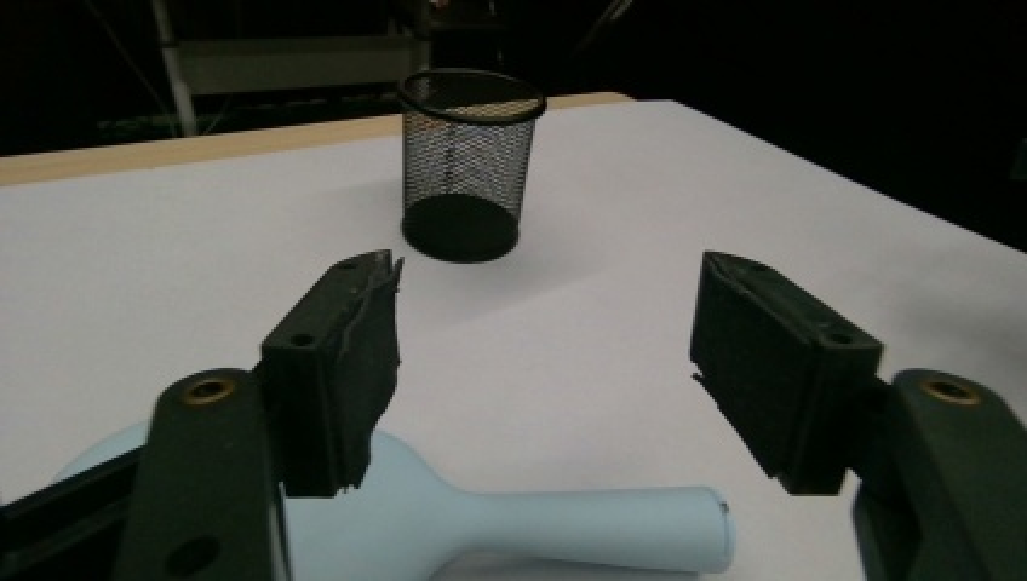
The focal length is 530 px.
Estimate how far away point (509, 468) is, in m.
0.229
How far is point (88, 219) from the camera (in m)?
0.329
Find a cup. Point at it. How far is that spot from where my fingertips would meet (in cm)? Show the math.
Where the fingertips would meet: at (560, 300), depth: about 11.2 cm
Cup: at (475, 151), depth: about 29.9 cm
Ahead = object depth - fingertip depth = 29.9 - 11.2 = 18.7 cm
Right of the fingertips: about -3.1 cm
Down from the fingertips: about -8.1 cm
Straight-line distance = sqrt(ahead^2 + right^2 + down^2) = sqrt(18.7^2 + (-3.1)^2 + (-8.1)^2) = 20.6 cm
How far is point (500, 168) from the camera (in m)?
0.313
